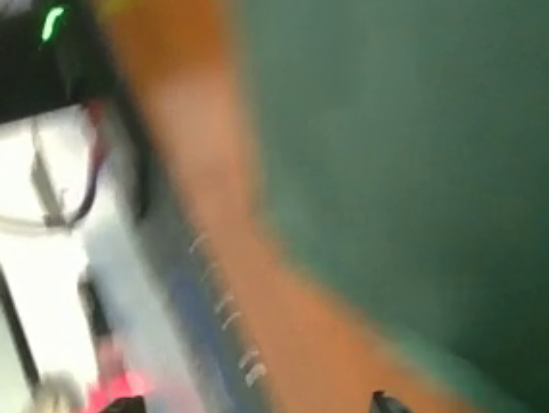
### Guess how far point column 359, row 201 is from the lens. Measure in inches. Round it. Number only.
7

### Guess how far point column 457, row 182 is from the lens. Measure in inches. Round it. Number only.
5

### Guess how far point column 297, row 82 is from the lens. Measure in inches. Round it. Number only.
7

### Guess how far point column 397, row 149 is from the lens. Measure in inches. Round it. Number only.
6

